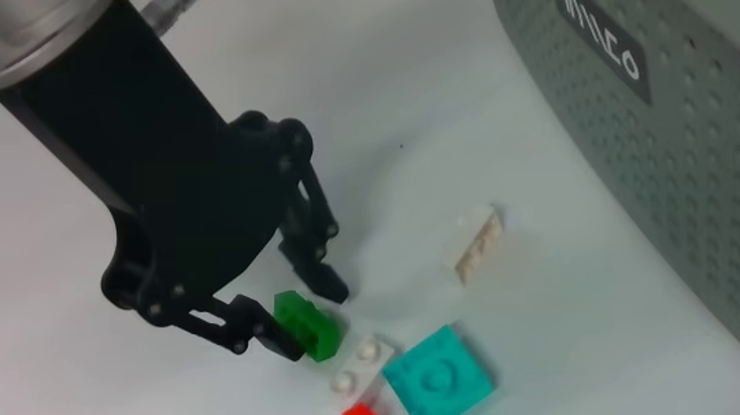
(1) width of the small green plastic block? In inches, please.
Solution: 0.6
(2) Whats the length of the small green plastic block
In inches, please.
Solution: 1.4
